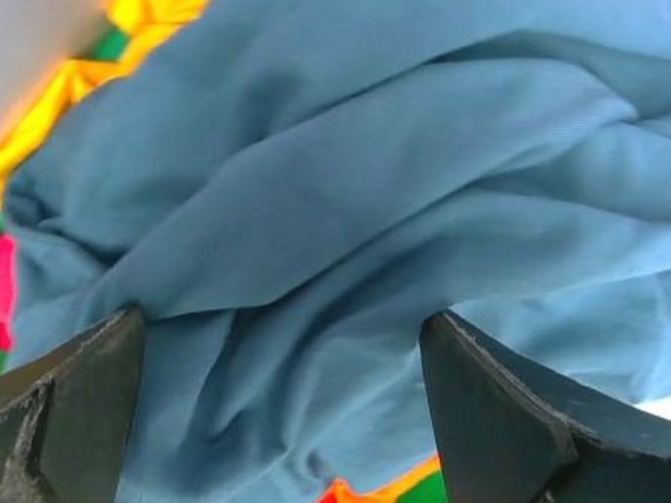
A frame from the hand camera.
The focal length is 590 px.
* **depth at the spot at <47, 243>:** 19.1 cm
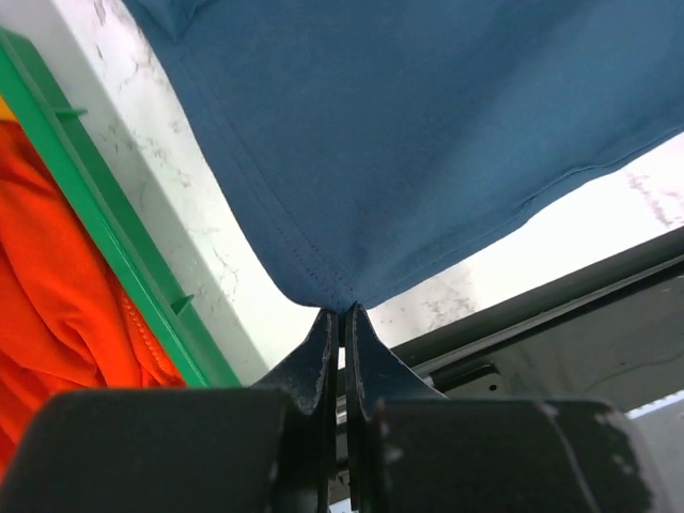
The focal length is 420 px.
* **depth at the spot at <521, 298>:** 32.0 cm
